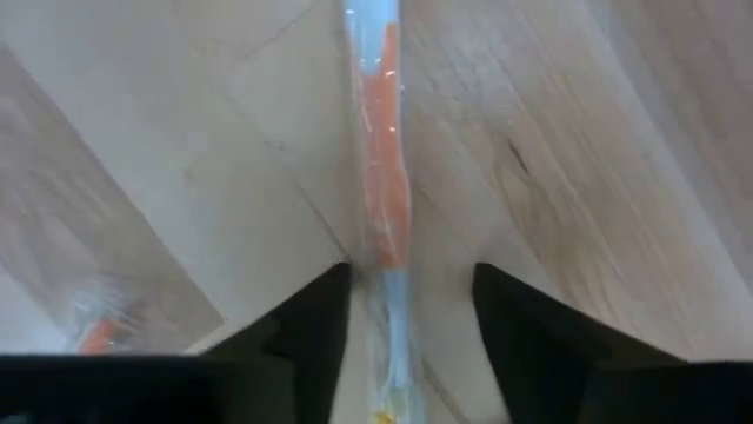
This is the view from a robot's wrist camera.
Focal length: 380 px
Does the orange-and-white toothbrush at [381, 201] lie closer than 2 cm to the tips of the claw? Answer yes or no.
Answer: no
